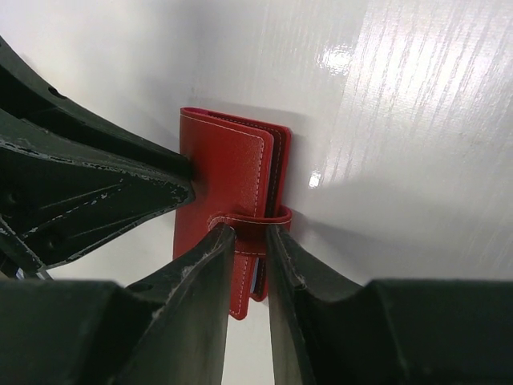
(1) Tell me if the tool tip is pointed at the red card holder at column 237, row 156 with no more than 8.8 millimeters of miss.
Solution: No
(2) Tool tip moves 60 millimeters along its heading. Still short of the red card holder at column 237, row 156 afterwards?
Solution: No
